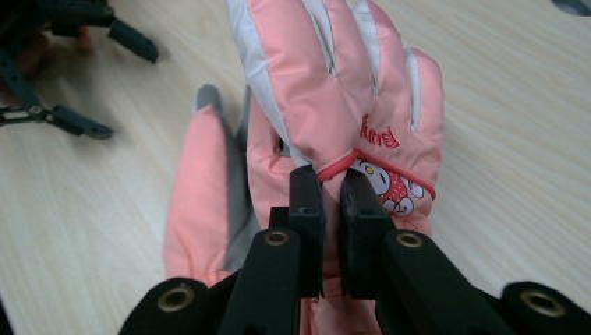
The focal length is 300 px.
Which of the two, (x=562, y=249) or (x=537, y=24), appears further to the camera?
(x=537, y=24)

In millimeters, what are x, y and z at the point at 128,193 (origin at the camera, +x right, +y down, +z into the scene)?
(-128, 20, 233)

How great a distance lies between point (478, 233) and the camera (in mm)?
203

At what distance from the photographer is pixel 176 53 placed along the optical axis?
0.28m

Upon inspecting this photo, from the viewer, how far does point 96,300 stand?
8.10 inches

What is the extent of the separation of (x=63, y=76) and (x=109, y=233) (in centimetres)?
16.9

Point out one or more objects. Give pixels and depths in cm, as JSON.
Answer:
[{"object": "pink ski glove", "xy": [335, 91], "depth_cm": 9.1}]

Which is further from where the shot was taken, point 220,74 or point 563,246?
point 220,74

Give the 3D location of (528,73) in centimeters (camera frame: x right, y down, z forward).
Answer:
(19.1, -7.7, 24.6)

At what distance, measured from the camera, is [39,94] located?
0.911 feet

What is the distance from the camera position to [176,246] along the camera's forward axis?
202mm

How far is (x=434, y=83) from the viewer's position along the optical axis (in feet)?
0.46

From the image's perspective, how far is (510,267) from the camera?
0.19 meters

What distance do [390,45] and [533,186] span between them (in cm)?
16.8

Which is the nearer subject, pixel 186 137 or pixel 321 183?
pixel 321 183

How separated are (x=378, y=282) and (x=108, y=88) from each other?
29.3 centimetres

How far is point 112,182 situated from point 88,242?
0.154 feet

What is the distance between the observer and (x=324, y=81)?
0.296 feet
